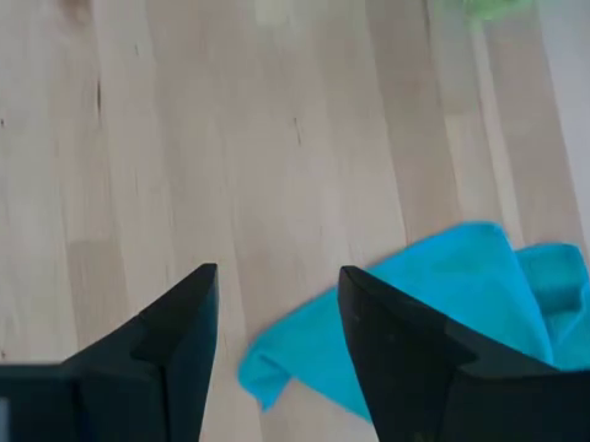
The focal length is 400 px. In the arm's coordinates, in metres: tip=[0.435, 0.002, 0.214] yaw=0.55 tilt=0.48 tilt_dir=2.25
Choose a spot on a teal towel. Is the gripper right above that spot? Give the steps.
Teal towel: at (519, 295)
Spot straight below the gripper: (278, 276)
Offset right in the picture ~ 0.187 m
Offset up in the picture ~ -0.015 m
Picture right, in the arm's axes = (cos(yaw), sin(yaw)) = (cos(0.55), sin(0.55)) = (0.853, 0.523)
Picture up, in the arm's axes = (-sin(yaw), cos(yaw)) = (-0.523, 0.853)
Move = offset right * picture right + offset up * picture up = 0.187 * (0.853, 0.523) + (-0.015) * (-0.523, 0.853) = (0.167, 0.085) m
New position = tip + move = (0.435, 0.002) + (0.167, 0.085) = (0.602, 0.087) m
Distance to move = sqrt(0.167**2 + 0.085**2) = 0.187 m
Lined up (within 0.02 m)? 0.187 >= 0.02, so no
